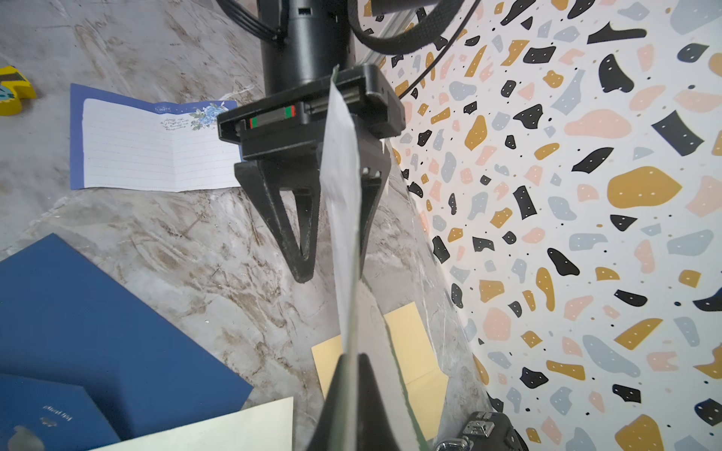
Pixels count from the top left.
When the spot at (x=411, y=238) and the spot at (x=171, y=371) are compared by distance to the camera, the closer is the spot at (x=171, y=371).
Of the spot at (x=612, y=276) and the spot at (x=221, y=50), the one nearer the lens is the spot at (x=612, y=276).
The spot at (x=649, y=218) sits 34cm from the camera.
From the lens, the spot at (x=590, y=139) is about 39cm away.
